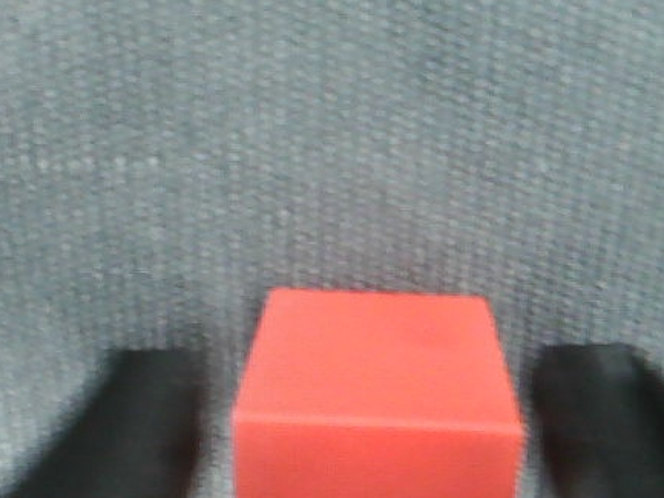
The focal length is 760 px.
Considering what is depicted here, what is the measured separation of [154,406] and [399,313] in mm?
35

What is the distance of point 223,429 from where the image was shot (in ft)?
0.410

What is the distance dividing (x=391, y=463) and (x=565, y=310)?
4.0 centimetres

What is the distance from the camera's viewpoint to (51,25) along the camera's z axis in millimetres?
102

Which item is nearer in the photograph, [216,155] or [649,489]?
[649,489]

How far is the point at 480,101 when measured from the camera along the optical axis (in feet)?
0.333

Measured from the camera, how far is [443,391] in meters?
0.092

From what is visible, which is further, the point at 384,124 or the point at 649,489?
the point at 384,124

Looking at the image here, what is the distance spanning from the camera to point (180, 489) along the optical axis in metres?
0.095

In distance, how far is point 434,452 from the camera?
0.288ft

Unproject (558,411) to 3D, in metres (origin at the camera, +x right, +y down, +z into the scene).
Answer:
(0.030, 0.021, 0.100)

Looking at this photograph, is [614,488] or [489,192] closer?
[614,488]

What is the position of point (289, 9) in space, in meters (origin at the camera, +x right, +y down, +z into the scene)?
(-0.006, -0.032, 0.098)

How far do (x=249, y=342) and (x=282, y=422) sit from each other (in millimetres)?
33

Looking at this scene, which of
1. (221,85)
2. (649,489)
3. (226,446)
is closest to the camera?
(649,489)

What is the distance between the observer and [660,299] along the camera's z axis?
0.112m

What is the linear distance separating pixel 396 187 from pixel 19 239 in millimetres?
57

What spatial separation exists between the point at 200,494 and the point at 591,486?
0.162 ft

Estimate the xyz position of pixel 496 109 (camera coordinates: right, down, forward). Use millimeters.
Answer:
(23, -19, 102)

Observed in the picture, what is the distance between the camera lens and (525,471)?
0.397 ft

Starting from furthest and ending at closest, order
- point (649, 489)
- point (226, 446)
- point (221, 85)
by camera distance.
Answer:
point (226, 446)
point (221, 85)
point (649, 489)

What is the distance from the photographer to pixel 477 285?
113mm
